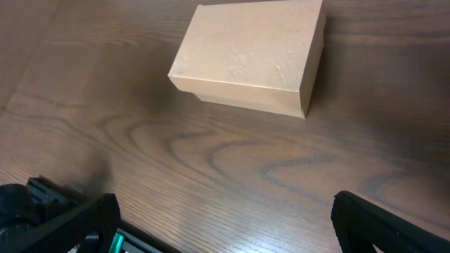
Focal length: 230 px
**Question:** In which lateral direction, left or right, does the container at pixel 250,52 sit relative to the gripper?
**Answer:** right

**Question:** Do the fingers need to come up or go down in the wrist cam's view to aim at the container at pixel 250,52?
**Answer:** up

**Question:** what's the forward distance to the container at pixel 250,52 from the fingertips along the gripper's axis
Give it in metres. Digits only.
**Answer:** 0.24

